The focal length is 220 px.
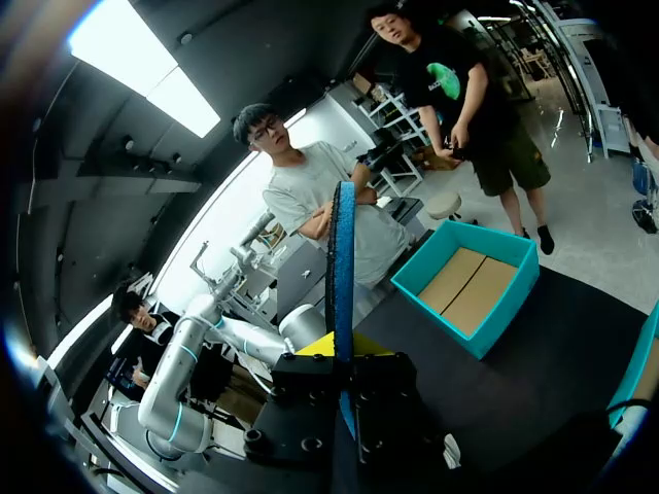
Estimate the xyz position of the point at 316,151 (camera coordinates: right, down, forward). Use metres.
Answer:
(-0.132, -0.461, 0.900)

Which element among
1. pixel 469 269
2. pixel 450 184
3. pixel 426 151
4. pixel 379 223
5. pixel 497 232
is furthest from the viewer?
pixel 426 151

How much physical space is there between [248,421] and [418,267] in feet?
4.54

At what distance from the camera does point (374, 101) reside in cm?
402.5

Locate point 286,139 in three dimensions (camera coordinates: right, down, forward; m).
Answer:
(-0.245, -0.474, 0.787)

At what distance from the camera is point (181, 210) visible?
3762 millimetres

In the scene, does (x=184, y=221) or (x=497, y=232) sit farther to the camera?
(x=184, y=221)

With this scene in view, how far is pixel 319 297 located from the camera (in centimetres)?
129.8

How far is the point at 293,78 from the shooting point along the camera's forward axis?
356.5 centimetres

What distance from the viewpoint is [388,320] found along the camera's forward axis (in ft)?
2.55

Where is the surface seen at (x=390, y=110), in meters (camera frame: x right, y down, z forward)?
(0.943, -2.997, 3.760)

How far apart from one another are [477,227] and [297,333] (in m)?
0.57

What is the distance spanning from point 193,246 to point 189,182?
4.973 feet

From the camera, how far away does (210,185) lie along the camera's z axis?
3.85m

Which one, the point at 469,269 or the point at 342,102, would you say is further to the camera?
the point at 342,102

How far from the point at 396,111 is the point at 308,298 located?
159.20 inches

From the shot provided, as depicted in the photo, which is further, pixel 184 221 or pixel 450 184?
pixel 184 221

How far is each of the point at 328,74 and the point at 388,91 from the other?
1740mm

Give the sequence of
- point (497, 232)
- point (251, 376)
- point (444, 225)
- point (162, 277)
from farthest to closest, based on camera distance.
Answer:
point (162, 277)
point (251, 376)
point (444, 225)
point (497, 232)

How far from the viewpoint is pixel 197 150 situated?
3.14 m

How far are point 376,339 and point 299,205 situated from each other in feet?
2.03

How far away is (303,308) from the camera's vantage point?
43.7cm

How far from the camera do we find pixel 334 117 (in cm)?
423.2
